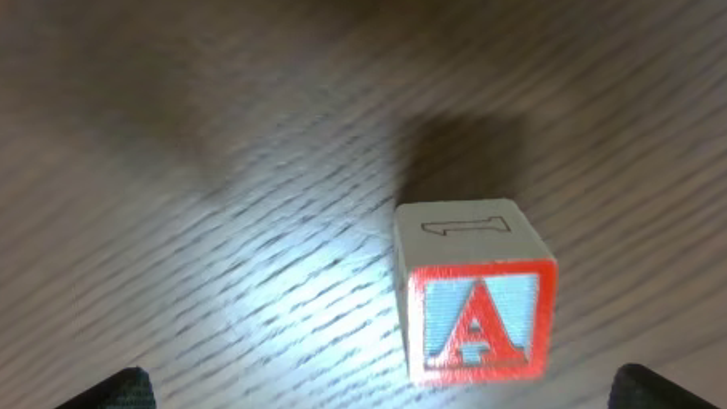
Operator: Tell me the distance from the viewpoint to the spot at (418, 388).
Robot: The camera is 15.0 cm from the spot at (418, 388).
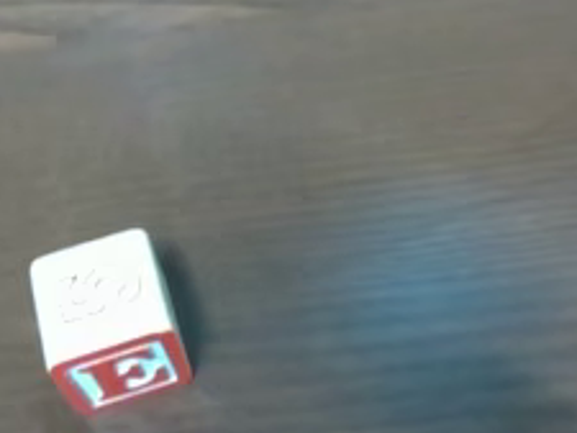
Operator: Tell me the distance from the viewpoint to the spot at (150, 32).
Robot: The camera is 29.4 cm from the spot at (150, 32).
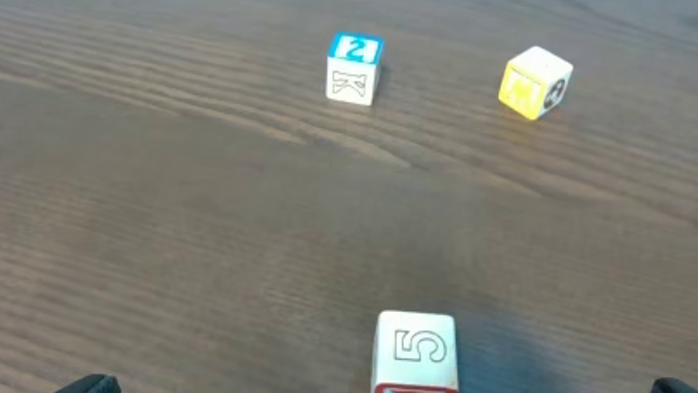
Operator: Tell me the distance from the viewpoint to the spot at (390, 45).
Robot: The camera is 39.9 cm from the spot at (390, 45).
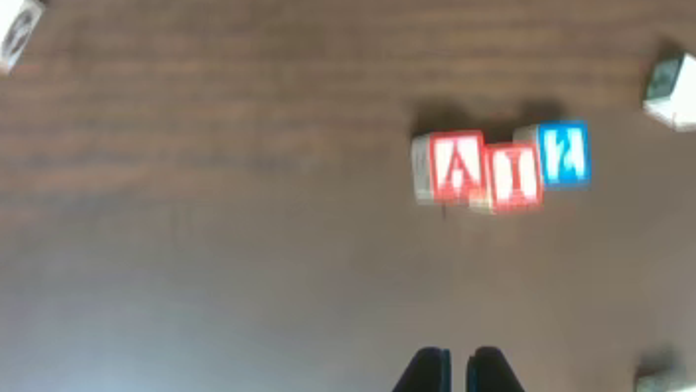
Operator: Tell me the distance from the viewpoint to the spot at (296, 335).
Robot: The camera is 33.6 cm from the spot at (296, 335).
